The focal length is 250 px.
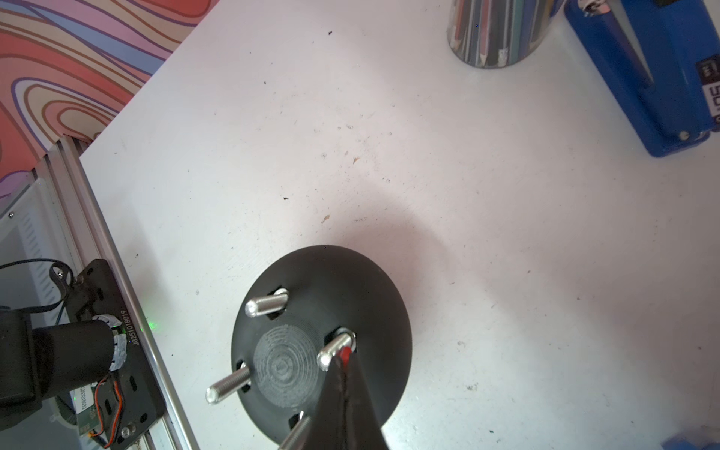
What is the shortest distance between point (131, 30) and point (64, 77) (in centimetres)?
10.8

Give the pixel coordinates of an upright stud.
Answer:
(336, 348)

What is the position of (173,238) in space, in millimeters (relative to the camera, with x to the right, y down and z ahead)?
(-208, 16, 301)

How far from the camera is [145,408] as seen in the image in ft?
0.849

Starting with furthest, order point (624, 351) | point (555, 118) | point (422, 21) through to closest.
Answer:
point (422, 21) → point (555, 118) → point (624, 351)

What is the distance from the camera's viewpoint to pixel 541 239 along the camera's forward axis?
20.8cm

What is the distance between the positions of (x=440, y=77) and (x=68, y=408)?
0.546m

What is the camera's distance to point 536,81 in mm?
229

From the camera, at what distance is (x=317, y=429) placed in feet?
0.204

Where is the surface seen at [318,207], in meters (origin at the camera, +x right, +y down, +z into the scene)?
(-0.030, -0.016, 0.260)

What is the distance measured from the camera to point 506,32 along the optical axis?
0.694ft

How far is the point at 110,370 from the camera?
0.876 ft

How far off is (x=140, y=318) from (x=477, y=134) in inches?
16.03

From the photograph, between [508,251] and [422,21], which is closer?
[508,251]

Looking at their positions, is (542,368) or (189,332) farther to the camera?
(189,332)

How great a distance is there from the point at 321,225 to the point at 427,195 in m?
0.106

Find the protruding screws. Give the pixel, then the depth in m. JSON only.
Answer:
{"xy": [267, 304], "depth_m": 0.122}

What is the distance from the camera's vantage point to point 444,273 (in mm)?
221

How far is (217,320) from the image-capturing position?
26.8 centimetres
